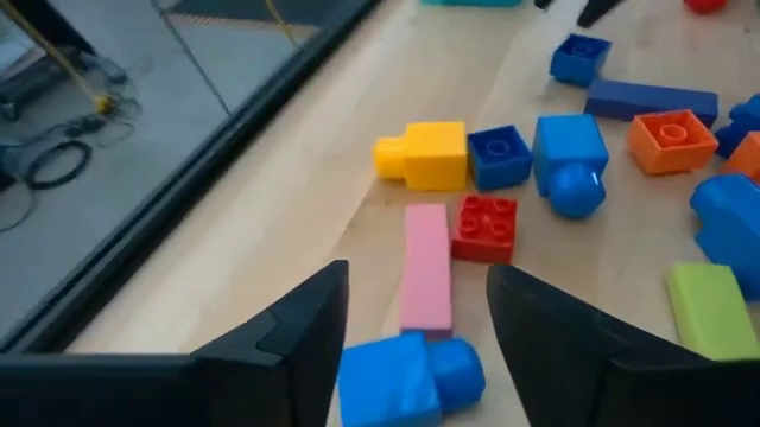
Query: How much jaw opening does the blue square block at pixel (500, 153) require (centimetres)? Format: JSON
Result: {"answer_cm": 3.5}
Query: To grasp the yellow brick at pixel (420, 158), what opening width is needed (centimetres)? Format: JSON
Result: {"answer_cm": 5.6}
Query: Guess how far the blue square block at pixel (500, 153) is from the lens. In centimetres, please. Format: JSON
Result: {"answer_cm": 23.9}
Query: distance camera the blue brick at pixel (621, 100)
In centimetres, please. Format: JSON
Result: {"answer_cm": 25.6}
